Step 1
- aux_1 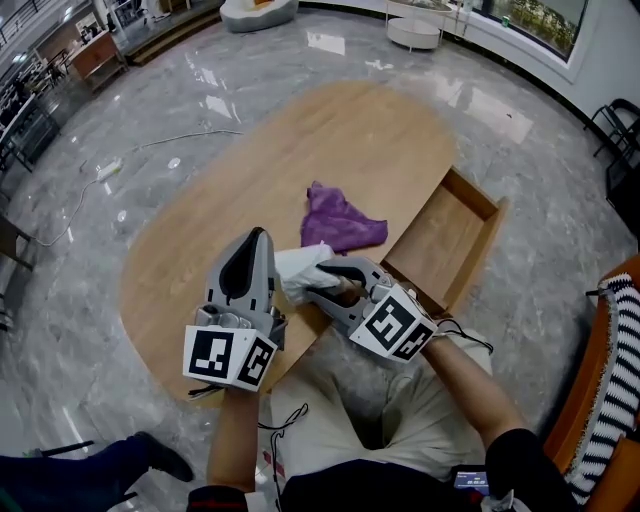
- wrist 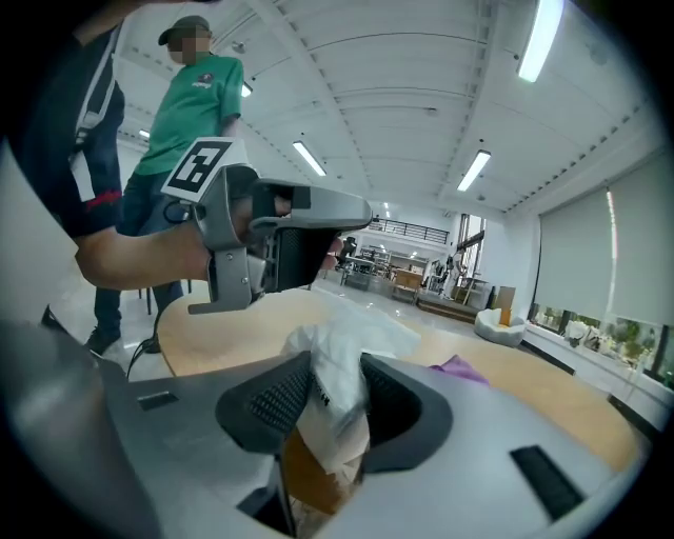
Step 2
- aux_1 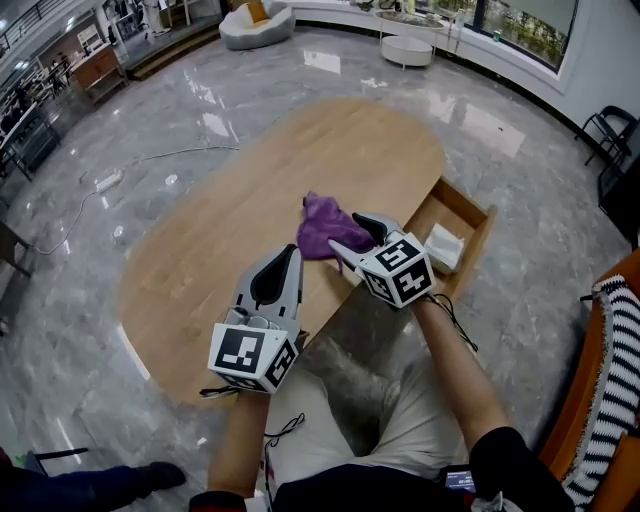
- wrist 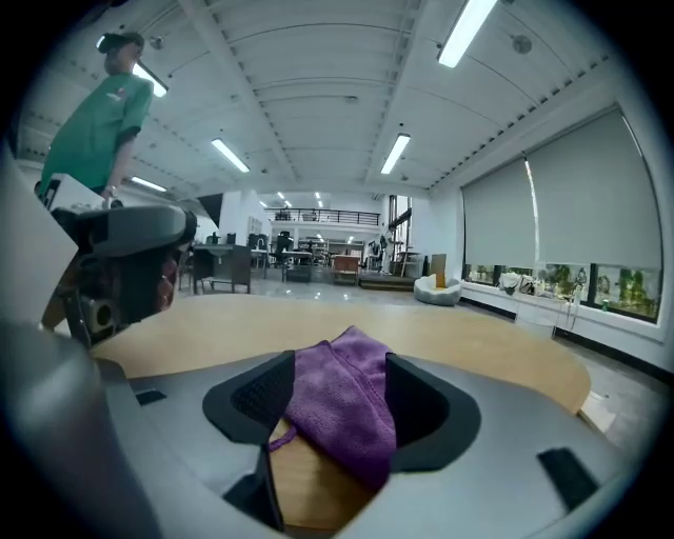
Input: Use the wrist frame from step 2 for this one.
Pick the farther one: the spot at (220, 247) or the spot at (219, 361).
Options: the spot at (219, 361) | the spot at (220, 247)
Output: the spot at (220, 247)
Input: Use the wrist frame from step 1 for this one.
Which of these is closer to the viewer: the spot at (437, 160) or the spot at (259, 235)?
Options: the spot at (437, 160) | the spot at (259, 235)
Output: the spot at (259, 235)
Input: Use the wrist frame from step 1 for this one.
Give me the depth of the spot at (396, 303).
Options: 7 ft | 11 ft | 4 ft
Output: 11 ft
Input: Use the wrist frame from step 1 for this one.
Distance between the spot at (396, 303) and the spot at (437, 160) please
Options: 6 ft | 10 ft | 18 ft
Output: 10 ft
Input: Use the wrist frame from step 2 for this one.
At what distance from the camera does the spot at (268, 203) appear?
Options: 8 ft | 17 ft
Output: 17 ft
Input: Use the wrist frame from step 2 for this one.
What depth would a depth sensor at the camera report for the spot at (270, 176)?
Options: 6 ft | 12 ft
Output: 12 ft
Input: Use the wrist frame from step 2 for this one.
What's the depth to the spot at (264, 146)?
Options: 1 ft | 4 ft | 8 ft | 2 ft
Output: 8 ft
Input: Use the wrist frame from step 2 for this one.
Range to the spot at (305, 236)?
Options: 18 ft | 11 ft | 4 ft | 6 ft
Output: 18 ft
